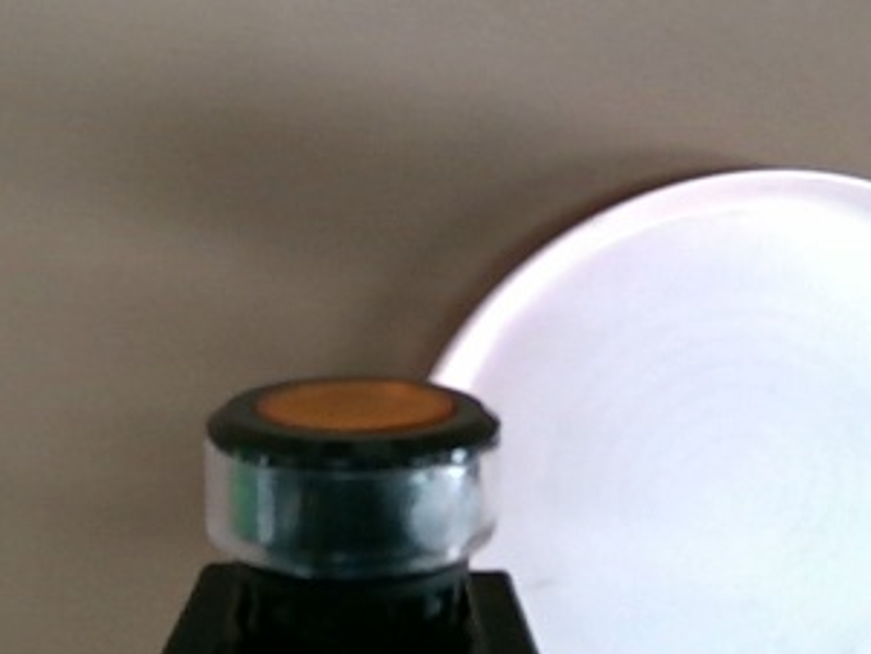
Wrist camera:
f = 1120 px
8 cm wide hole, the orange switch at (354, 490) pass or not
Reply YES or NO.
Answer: YES
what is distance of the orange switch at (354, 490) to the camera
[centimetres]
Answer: 12.7 cm
